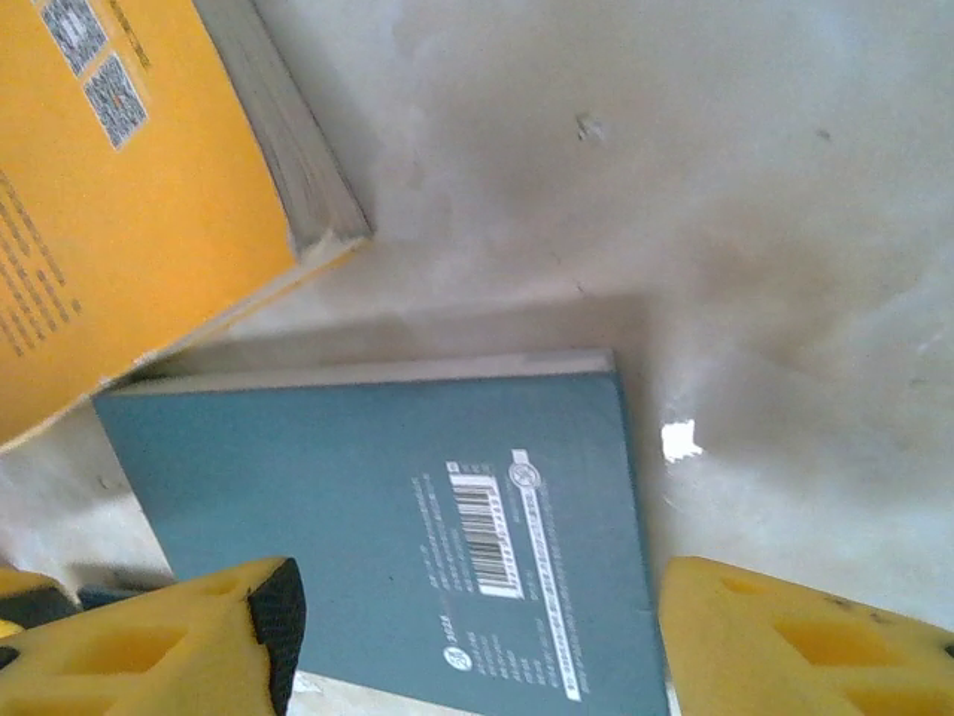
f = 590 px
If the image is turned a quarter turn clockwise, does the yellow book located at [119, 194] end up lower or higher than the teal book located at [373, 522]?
higher
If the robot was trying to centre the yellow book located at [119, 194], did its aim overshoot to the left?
no
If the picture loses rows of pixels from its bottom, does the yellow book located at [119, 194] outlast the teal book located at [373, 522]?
yes
